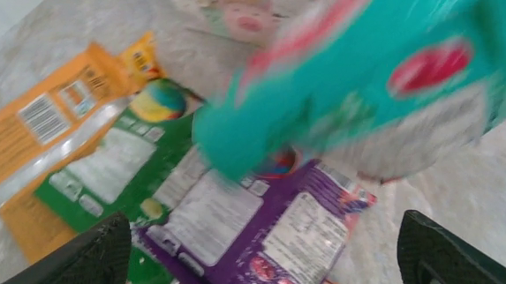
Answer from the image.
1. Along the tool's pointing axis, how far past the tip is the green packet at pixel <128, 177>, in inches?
6.1 in
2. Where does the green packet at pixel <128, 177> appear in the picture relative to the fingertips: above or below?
Above
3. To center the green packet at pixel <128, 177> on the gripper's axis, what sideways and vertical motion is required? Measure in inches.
Left: 4.3 in and down: 4.1 in
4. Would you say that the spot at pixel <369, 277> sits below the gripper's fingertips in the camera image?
Yes
